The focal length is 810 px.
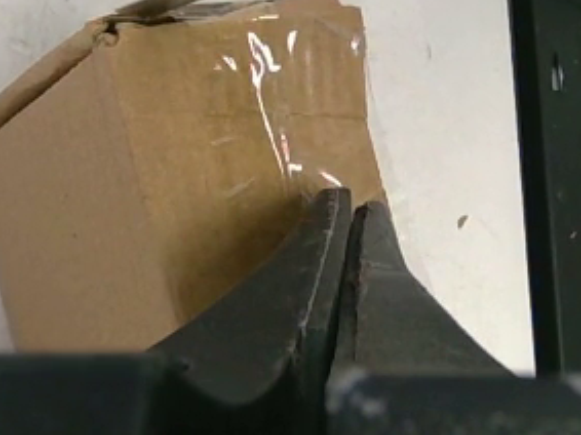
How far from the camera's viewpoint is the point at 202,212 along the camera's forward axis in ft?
0.442

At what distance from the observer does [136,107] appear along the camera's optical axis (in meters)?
0.132

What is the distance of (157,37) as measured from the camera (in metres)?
0.136

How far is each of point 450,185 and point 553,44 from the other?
0.117 metres

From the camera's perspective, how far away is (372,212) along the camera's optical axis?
134mm

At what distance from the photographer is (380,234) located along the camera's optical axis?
0.398 ft

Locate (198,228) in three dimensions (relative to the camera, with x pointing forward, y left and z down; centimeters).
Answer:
(13.4, 1.5, 0.2)

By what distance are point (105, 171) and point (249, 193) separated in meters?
0.024

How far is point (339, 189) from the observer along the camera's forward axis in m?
0.148

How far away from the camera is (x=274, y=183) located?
0.143m

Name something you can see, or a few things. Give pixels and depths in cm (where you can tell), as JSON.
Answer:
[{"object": "express box", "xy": [134, 218], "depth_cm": 13.4}, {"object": "clear tape", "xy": [274, 105]}]

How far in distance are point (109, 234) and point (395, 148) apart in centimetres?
17.7

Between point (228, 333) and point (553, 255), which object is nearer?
point (228, 333)

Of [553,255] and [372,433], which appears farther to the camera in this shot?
[553,255]

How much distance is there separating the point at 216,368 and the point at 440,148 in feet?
0.839

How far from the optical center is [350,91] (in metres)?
0.158

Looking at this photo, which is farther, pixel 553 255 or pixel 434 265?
pixel 553 255

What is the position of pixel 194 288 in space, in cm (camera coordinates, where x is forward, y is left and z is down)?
(13.2, 1.5, 1.1)
